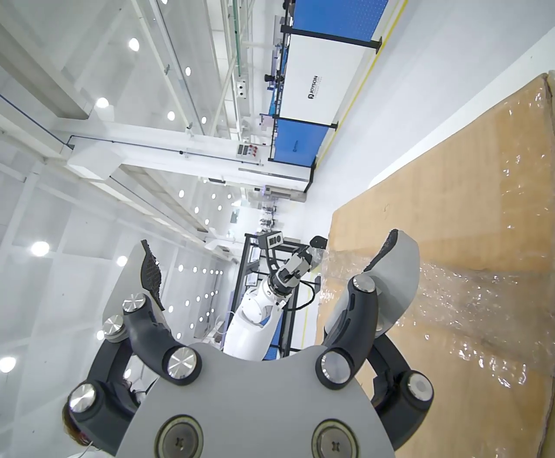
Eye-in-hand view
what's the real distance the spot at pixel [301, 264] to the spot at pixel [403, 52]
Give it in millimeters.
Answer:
Roughly 2280 mm.
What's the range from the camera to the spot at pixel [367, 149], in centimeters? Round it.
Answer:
Roughly 224 cm.
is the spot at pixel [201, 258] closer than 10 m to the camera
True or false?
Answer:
True.
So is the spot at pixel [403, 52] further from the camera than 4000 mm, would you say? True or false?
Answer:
False.
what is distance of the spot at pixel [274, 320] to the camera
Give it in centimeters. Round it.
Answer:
Roughly 52 cm.
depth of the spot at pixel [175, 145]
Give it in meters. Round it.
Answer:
Roughly 4.15 m.
